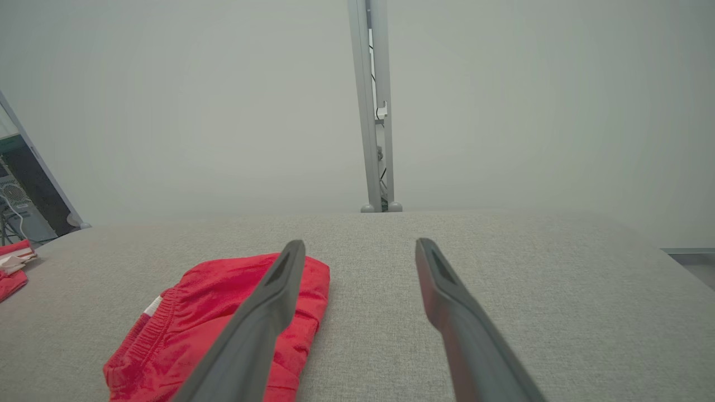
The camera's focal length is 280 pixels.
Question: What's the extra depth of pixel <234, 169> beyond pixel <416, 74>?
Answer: Roughly 5.9 in.

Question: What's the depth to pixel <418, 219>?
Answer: Roughly 17.0 in.

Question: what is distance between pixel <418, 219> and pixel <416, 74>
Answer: Roughly 14.3 in.

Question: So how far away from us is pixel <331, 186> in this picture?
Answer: Roughly 29.6 in.

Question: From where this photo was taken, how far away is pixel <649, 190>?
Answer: Roughly 25.8 in.

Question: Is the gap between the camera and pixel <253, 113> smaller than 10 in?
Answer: No.

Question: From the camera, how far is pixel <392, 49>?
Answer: Roughly 22.9 in.

